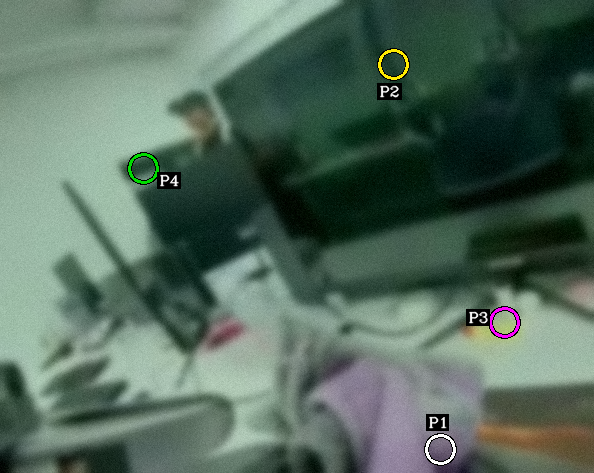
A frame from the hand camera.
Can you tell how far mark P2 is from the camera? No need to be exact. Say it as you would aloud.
Thirty-five centimetres.
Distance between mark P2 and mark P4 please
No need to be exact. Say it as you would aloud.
Three hundred forty-four centimetres.
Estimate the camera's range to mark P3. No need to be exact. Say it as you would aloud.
Forty-two centimetres.
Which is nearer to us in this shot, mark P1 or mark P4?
Mark P1.
